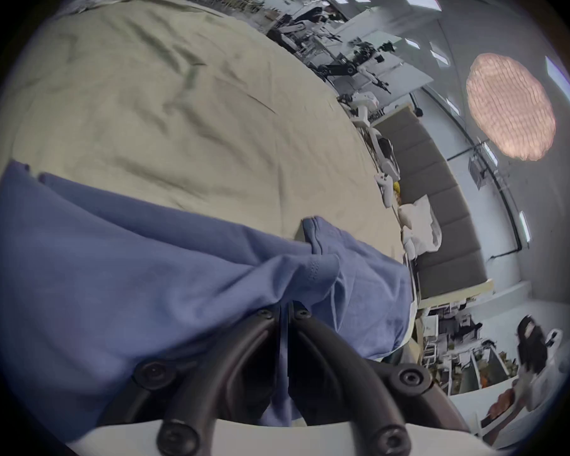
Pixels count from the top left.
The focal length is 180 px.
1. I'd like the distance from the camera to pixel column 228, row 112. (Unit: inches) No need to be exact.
6
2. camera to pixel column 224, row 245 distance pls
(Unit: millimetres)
107
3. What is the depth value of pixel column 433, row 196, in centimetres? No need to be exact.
69
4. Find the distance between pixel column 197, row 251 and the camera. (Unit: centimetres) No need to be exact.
10
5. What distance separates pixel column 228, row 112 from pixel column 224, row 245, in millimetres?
136
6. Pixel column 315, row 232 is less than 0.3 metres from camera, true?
yep
